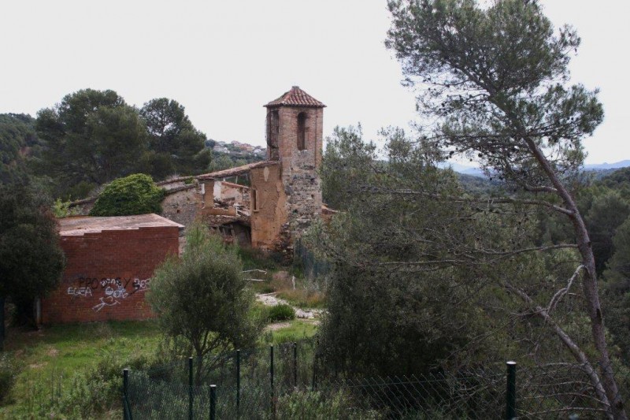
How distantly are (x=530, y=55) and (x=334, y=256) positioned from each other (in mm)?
4005

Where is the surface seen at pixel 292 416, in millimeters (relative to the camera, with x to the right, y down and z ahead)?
(-282, 2590, 8086)

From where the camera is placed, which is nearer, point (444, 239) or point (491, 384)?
point (491, 384)

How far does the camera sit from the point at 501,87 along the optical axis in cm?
875

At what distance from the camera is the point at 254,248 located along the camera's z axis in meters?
25.8

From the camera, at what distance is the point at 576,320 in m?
9.58

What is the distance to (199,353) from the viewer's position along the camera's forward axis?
1159 centimetres

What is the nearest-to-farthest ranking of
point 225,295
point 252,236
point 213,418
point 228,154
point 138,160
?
1. point 213,418
2. point 225,295
3. point 252,236
4. point 138,160
5. point 228,154

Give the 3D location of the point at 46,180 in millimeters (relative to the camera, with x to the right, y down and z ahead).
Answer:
(-15681, -1745, 37562)

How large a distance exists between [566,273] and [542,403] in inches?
118

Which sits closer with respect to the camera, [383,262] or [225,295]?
[383,262]

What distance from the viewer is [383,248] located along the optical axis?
31.6ft

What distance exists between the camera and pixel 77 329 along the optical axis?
15109mm

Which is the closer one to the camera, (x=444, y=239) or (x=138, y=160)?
(x=444, y=239)

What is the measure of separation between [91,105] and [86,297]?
2768 cm

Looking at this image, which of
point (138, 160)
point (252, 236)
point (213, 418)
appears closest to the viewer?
point (213, 418)

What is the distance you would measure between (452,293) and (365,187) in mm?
2017

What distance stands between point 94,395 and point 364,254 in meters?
4.85

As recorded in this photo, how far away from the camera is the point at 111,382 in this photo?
35.2 feet

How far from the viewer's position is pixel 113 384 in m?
10.7

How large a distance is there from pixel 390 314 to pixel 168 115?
124 feet

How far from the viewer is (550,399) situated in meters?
7.88

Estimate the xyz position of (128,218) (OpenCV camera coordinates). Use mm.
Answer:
(-5782, 269, 20000)
